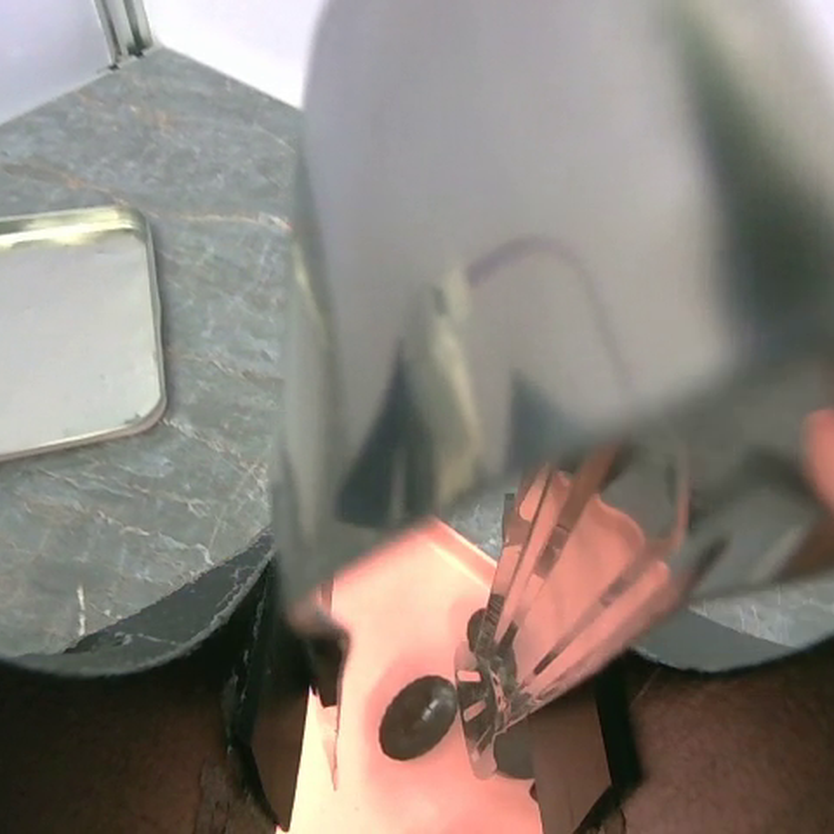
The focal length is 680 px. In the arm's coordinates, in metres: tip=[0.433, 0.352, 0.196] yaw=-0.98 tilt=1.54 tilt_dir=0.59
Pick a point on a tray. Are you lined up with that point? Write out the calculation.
Tray: pixel (16, 325)
Where the gripper would land if lowered vertically: (388, 714)
Gap right in the picture ≈ -0.223 m
Gap up in the picture ≈ 0.216 m
Picture right, in the arm's axes = (cos(yaw), sin(yaw)) = (cos(-0.98), sin(-0.98)) = (0.557, -0.830)
Picture up, in the arm's axes = (-sin(yaw), cos(yaw)) = (0.830, 0.557)
Move = gap right × picture right + gap up × picture up = -0.223 × (0.557, -0.830) + 0.216 × (0.830, 0.557) = (0.055, 0.305) m
New position = tip + move = (0.433, 0.352) + (0.055, 0.305) = (0.488, 0.657) m
Distance to move = √(0.055² + 0.305²) = 0.310 m
Lined up (within 0.02 m)? 0.310 ≥ 0.02, so no
